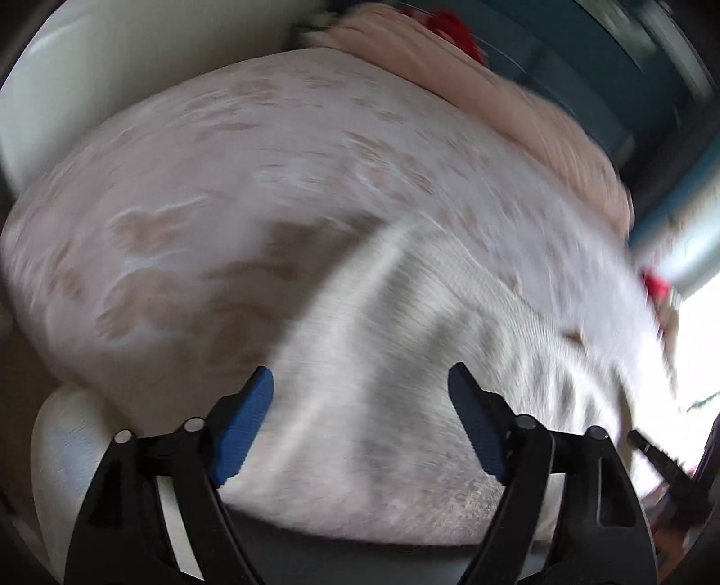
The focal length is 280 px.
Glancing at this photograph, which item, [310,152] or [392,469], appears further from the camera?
[310,152]

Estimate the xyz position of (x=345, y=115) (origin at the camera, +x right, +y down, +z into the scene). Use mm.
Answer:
(-21, -279, 373)

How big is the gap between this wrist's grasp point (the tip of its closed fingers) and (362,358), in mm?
54

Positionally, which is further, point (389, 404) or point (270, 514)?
point (389, 404)

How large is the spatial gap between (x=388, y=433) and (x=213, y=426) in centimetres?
13.0

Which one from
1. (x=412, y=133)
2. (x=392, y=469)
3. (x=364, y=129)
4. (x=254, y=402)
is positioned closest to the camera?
(x=254, y=402)

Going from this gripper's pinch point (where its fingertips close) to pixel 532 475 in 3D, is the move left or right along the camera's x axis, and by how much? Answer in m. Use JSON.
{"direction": "right", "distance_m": 0.042}

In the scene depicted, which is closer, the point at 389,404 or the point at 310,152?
the point at 389,404

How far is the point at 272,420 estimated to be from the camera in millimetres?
149

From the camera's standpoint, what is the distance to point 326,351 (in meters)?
0.18

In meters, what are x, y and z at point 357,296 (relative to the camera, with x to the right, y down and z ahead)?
(-0.001, 0.002, 0.203)

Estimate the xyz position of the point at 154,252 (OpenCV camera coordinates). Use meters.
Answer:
(-0.156, -0.032, 0.169)

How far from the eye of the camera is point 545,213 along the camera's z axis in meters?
0.50

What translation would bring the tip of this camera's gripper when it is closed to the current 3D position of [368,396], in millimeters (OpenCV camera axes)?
(6, 32, 43)

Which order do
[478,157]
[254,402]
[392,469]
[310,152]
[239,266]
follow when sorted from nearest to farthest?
1. [254,402]
2. [392,469]
3. [239,266]
4. [310,152]
5. [478,157]

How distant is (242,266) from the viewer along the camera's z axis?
19.3 cm

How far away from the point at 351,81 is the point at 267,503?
699 millimetres

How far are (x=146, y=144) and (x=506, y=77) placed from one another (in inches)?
71.32

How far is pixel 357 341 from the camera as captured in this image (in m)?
0.19

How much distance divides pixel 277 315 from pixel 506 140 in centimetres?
93.3

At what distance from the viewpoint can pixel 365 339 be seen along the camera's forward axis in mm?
191

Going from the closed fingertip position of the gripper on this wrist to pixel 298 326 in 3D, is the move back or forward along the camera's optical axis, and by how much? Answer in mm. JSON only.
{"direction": "forward", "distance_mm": 49}

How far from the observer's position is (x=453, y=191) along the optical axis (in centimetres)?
36.0

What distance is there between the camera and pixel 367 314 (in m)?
0.20

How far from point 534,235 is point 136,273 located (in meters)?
0.54

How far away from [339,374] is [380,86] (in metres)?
0.66

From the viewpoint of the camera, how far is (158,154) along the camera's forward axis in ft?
0.69
